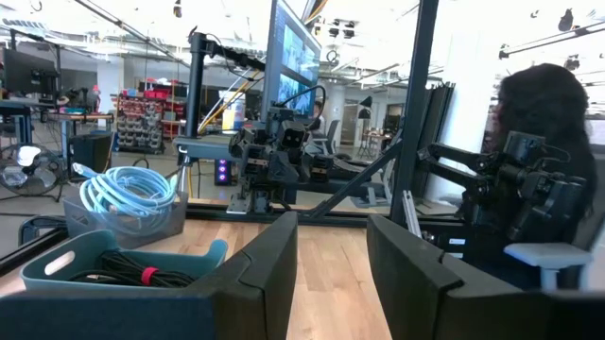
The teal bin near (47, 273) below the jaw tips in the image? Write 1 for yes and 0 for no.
1
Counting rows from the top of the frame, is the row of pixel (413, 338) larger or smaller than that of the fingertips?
Larger
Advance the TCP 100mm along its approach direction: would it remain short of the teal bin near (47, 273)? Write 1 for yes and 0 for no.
1
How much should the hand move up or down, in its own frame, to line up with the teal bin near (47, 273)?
Down: 173mm
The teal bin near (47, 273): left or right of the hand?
Left
